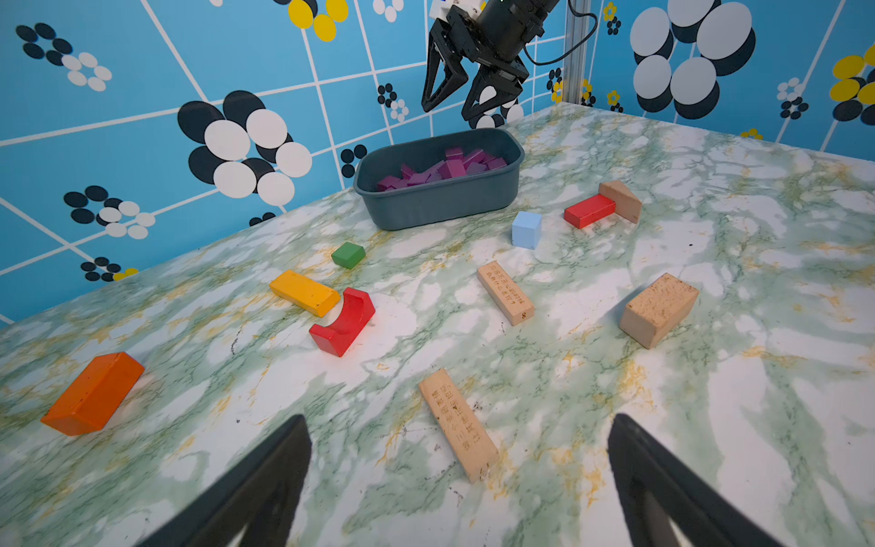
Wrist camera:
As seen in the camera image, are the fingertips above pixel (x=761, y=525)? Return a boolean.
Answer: true
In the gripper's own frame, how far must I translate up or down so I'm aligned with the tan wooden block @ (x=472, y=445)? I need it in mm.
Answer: 116mm down
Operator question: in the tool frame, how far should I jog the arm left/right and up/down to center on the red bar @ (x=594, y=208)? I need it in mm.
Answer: 183mm right and 39mm down
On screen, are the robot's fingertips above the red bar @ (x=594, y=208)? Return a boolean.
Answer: false
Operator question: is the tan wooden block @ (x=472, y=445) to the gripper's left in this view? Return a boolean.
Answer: false
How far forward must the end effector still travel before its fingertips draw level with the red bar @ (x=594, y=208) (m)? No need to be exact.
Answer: 0.32m
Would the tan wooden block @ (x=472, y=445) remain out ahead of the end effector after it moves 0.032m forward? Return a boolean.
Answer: true
